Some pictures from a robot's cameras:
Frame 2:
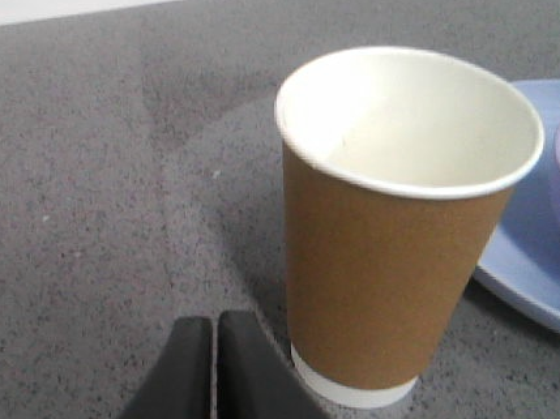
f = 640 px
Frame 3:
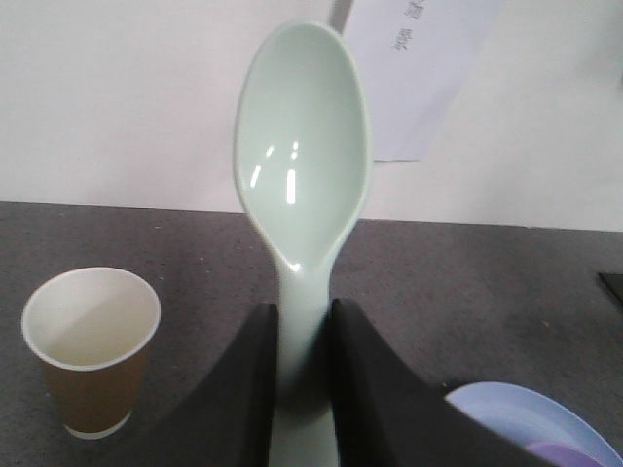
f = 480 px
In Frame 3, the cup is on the left.
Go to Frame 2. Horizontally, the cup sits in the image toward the right.
